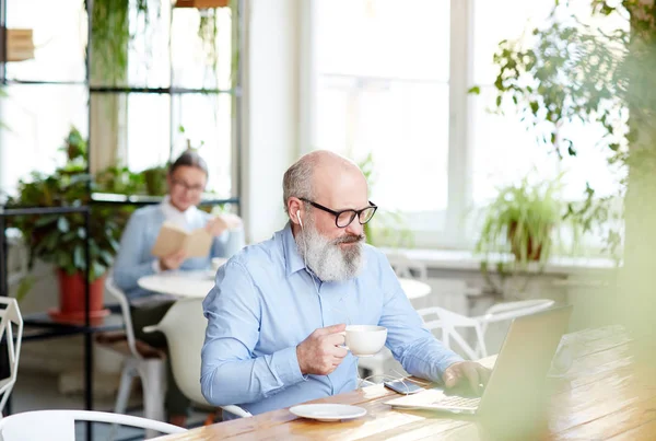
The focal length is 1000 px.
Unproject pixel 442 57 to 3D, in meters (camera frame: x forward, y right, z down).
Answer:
(5.53, 0.63, -0.90)

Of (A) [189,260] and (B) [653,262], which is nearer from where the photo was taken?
(B) [653,262]

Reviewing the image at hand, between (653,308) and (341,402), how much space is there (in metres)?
1.97

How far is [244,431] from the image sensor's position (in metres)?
1.91

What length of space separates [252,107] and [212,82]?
405 millimetres

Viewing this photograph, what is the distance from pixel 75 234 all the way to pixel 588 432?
3.86 meters

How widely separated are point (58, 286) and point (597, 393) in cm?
395

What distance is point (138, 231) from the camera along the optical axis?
16.1 feet

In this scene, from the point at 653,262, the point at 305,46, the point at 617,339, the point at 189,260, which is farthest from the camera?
the point at 305,46

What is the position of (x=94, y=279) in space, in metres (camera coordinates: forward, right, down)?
(5.52, -1.29, 0.33)

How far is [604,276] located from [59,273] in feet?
9.49

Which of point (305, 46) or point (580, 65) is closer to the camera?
point (580, 65)

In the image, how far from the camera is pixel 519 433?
194 cm

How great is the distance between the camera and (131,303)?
4750 mm

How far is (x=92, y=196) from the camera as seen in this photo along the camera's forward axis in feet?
17.6

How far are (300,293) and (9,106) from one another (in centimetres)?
409

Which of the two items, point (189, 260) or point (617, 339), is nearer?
point (617, 339)

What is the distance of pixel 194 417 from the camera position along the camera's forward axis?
17.2 ft

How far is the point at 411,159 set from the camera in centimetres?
566

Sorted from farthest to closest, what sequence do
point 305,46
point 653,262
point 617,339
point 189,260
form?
point 305,46 → point 189,260 → point 653,262 → point 617,339

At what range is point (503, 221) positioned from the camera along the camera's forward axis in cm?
490

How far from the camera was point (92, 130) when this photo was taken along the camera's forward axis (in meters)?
6.03

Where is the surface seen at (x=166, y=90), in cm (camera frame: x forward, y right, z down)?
(508, -82, -66)
